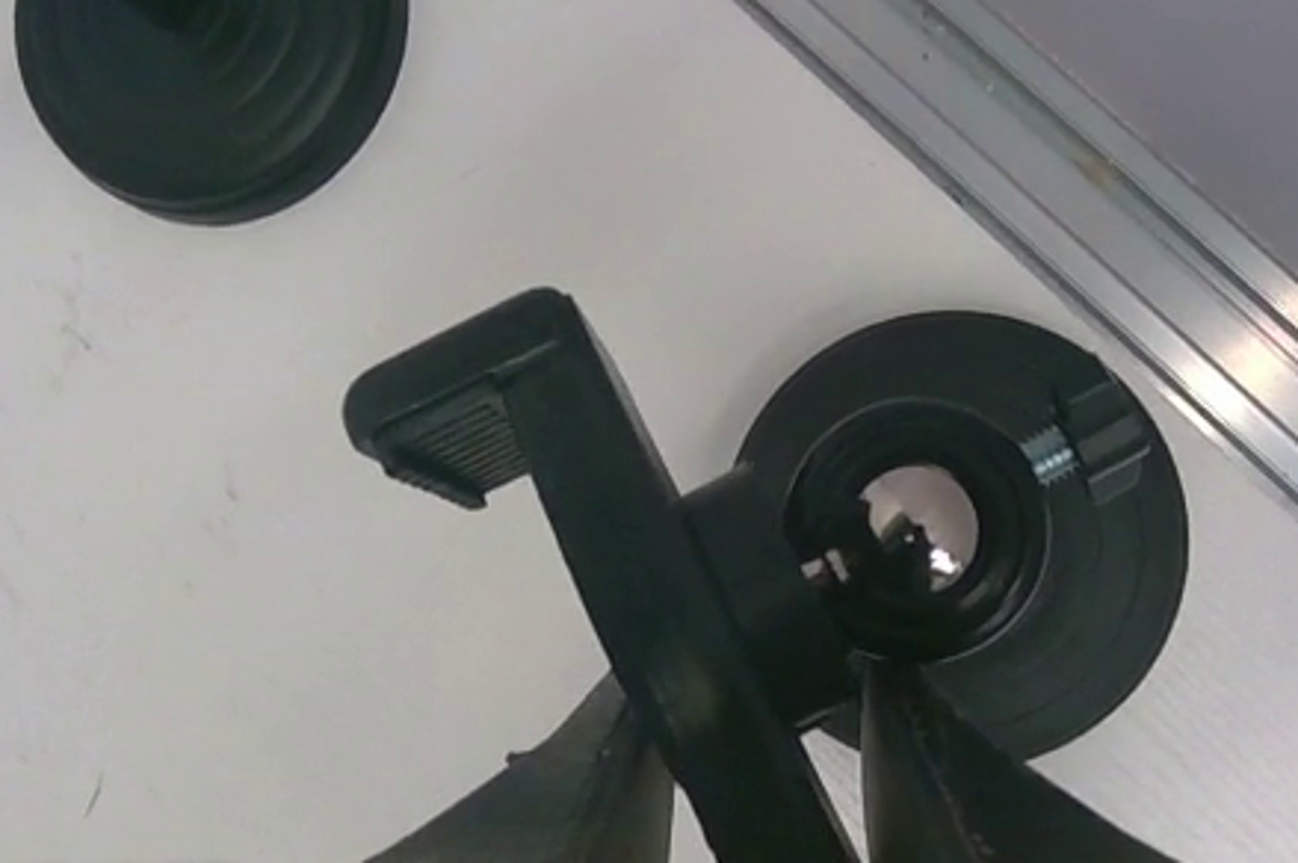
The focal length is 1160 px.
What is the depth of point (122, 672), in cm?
32.9
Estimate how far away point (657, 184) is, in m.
0.307
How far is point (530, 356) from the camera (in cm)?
11.3
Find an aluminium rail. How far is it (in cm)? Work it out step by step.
Position in the image: (1222, 276)
Edge pixels: (1113, 332), (1220, 210)
Size in the image = sqrt((1220 - 1113)**2 + (332 - 210)**2) = 162 px
Physical size ~ 3.9 cm
Distance from the camera = focal length * physical size / size in the image = 1160 * 3.9 / 162 = 27.9 cm
